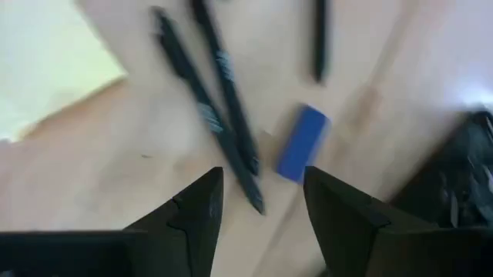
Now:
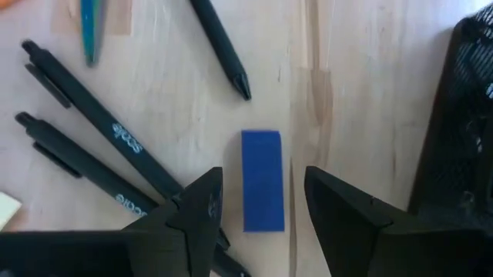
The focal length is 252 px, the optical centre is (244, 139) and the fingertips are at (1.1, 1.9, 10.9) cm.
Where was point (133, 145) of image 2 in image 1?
[227, 72]
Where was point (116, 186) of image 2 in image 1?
[204, 99]
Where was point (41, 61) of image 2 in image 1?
out of view
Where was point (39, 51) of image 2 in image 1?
out of view
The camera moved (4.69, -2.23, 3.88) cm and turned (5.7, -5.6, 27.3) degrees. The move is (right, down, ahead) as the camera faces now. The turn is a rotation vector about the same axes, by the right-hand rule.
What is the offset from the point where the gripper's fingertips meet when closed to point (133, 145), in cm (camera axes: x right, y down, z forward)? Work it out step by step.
Match in image 1: (227, 72)
Lens distortion: small
With the camera's turn undone = (227, 72) rotated by (-5.7, 5.6, -27.3) degrees = (229, 107)
Disparity in x = 229 - 133 = 96 px
Pixels from centre = 229 - 244 = -15 px
Depth = (focal length * move right - pixels from centre * move ahead) / disparity = (252 * 4.69 - (-15) * 3.88) / 96 = (1181.88 - (-58.2)) / 96 = 1240.08 / 96 = 12.9 cm
Right of the camera = (x - centre x) * depth / focal length = (133 - 244) * 12.9 / 252 = -5.7 cm
Down from the camera = (y - centre y) * depth / focal length = (145 - 139) * 12.9 / 252 = 0.3 cm
From the fingertips = (right, down, depth) - fingertips = (-5.7, 0.3, 12.9) - (1.1, 1.9, 10.9) = (-6.8, -1.6, 2.0) cm
Between the fingers? no
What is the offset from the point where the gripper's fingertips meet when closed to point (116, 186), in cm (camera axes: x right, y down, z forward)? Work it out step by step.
Match in image 1: (204, 99)
Lens distortion: small
With the camera's turn undone = (204, 99) rotated by (-5.7, 5.6, -27.3) degrees = (221, 140)
Disparity in x = 221 - 116 = 105 px
Pixels from centre = 221 - 244 = -23 px
Depth = (focal length * move right - pixels from centre * move ahead) / disparity = (252 * 4.69 - (-23) * 3.88) / 105 = (1181.88 - (-89.24)) / 105 = 1271.12 / 105 = 12.1 cm
Right of the camera = (x - centre x) * depth / focal length = (116 - 244) * 12.1 / 252 = -6.1 cm
Down from the camera = (y - centre y) * depth / focal length = (186 - 139) * 12.1 / 252 = 2.3 cm
From the fingertips = (right, down, depth) - fingertips = (-6.1, 2.3, 12.1) - (1.1, 1.9, 10.9) = (-7.2, 0.4, 1.2) cm
Between the fingers? no
